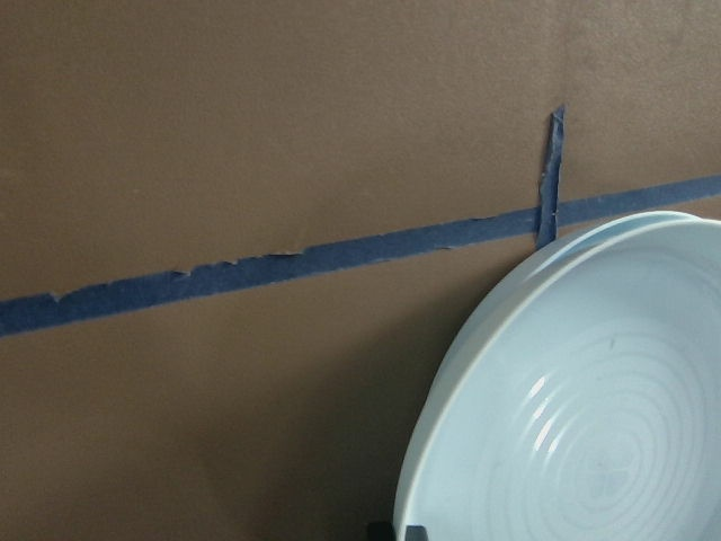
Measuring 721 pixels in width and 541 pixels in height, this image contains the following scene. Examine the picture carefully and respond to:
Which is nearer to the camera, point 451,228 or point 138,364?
point 138,364

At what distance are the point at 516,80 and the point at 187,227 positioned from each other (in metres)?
0.119

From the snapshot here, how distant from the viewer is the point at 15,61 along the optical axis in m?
0.123

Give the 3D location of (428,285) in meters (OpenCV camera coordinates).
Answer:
(0.024, 0.002, 0.187)

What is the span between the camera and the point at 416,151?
0.565ft

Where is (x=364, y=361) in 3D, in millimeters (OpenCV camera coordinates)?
(1, 28, 184)

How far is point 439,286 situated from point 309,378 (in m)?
0.056

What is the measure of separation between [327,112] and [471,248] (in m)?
0.071

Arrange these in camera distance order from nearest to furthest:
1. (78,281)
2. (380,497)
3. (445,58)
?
(78,281) < (445,58) < (380,497)

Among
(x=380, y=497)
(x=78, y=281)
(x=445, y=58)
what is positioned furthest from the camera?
(x=380, y=497)

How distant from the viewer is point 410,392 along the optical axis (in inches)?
7.70

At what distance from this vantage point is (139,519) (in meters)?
0.165

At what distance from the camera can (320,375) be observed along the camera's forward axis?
179 mm

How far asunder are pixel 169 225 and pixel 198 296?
0.073 ft

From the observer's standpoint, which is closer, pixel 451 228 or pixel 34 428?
pixel 34 428

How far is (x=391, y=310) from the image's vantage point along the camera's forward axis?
183 mm

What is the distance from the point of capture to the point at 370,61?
15.9cm

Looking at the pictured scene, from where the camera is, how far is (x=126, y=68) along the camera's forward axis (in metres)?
0.134

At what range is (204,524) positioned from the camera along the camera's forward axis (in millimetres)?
174

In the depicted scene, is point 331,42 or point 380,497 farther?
point 380,497

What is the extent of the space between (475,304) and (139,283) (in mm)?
116

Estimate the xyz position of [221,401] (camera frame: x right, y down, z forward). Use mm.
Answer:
(-44, 38, 167)

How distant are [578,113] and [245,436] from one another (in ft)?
0.539
